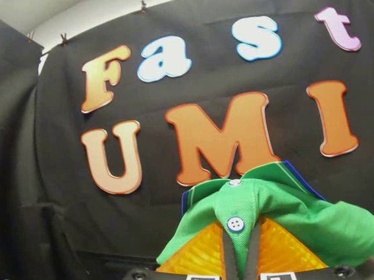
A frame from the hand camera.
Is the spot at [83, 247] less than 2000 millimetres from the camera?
Yes.
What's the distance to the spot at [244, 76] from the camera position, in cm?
Approximately 75.7 centimetres.
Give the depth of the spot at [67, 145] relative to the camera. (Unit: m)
Approximately 1.001 metres.
